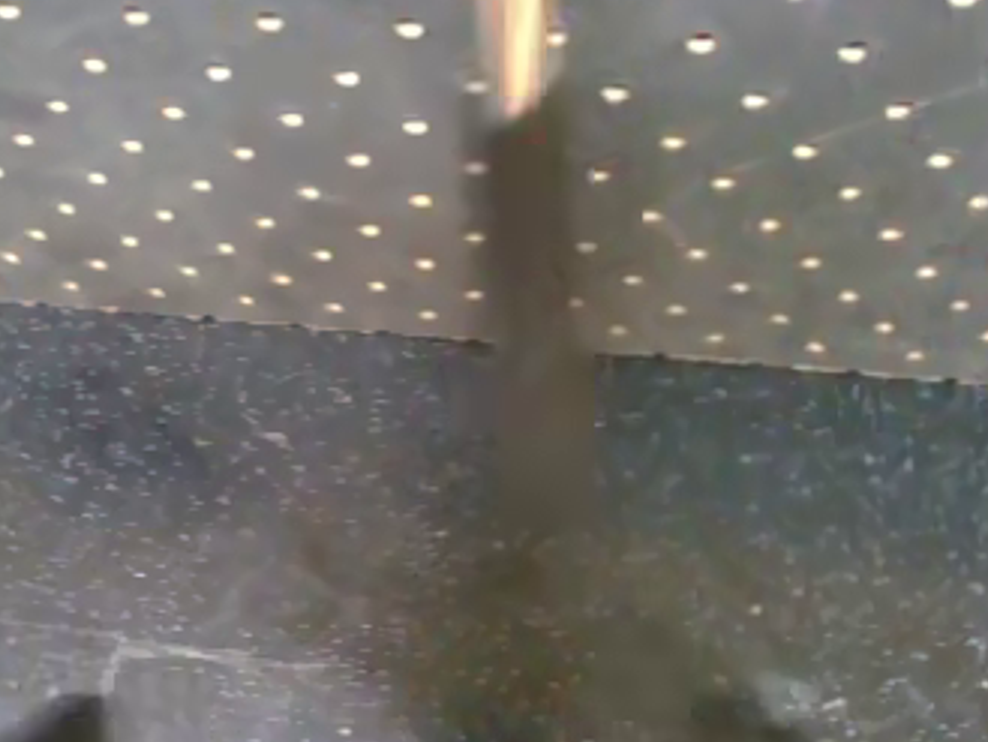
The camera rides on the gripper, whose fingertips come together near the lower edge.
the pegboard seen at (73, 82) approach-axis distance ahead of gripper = 137 millimeters
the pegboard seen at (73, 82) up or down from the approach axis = up
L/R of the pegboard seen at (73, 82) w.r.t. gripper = left
